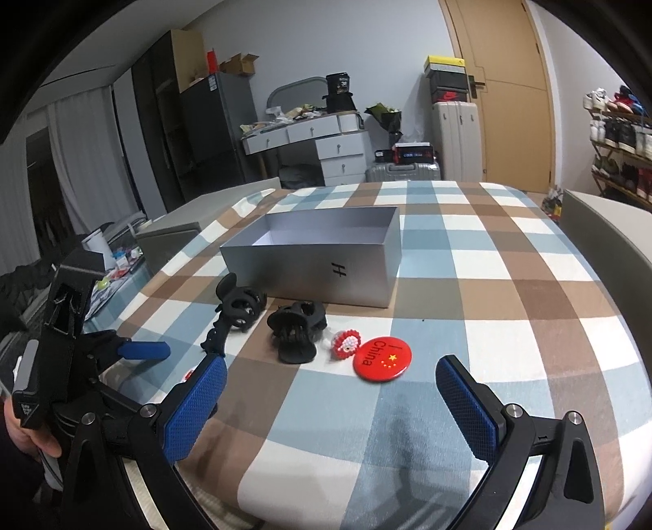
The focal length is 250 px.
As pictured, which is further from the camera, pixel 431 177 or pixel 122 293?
pixel 431 177

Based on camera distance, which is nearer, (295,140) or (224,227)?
(224,227)

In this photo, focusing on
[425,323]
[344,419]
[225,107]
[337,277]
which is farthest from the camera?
[225,107]

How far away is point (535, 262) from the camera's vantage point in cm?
23.0

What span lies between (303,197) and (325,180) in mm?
1291

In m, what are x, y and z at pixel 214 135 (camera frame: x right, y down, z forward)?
(-0.992, -1.251, 1.683)

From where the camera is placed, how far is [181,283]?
35.4 centimetres

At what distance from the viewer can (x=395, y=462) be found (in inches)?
4.44

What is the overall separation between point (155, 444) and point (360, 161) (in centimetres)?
183.9

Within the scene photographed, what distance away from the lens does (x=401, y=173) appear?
4.485 feet

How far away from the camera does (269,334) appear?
0.739 ft

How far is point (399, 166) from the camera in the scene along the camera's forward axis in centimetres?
135.2

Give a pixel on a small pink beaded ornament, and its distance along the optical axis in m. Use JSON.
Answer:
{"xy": [346, 345], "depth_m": 0.180}

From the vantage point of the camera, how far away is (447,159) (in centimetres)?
138.5

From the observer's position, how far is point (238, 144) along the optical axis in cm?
176.7

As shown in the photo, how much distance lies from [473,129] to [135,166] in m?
3.410

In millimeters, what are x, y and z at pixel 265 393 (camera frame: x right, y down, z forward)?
(-50, 82, 170)

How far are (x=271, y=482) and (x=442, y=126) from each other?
5.806ft
